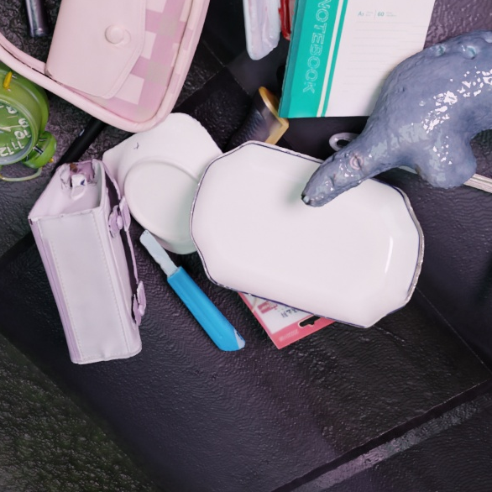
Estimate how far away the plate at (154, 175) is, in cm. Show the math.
Edge pixels: (131, 136), (196, 250)
Real size across the line of sight ~ 15.0 cm
Size in pixels = sqrt((196 - 131)**2 + (250 - 136)**2) = 131 px
Focal length ~ 770 px
Depth = focal length * real size / size in pixels = 770 * 15.0 / 131 = 88.2 cm
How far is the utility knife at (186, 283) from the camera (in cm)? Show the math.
Edge pixels: (141, 234), (236, 350)
Real size across the line of sight ~ 18.4 cm
Size in pixels = sqrt((236 - 141)**2 + (350 - 234)**2) = 150 px
Depth = focal length * real size / size in pixels = 770 * 18.4 / 150 = 94.5 cm
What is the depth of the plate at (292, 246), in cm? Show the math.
Edge pixels: (193, 202), (420, 271)
Real size across the line of sight ~ 25.7 cm
Size in pixels = sqrt((420 - 193)**2 + (271 - 202)**2) = 237 px
Depth = focal length * real size / size in pixels = 770 * 25.7 / 237 = 83.5 cm
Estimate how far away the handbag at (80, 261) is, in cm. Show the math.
Edge pixels: (62, 164), (122, 359)
Real size across the line of sight ~ 23.5 cm
Size in pixels = sqrt((122 - 62)**2 + (359 - 164)**2) = 204 px
Depth = focal length * real size / size in pixels = 770 * 23.5 / 204 = 88.7 cm
